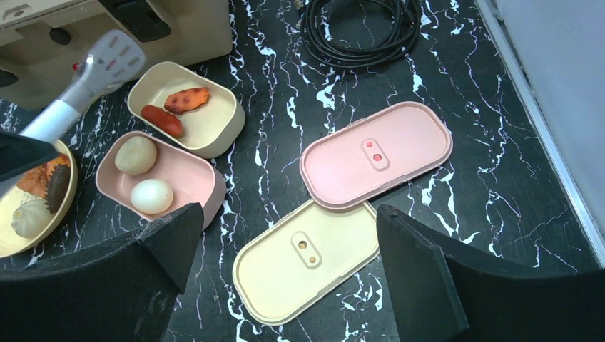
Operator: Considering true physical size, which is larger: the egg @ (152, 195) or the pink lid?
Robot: pink lid
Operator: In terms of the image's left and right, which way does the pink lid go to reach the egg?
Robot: left
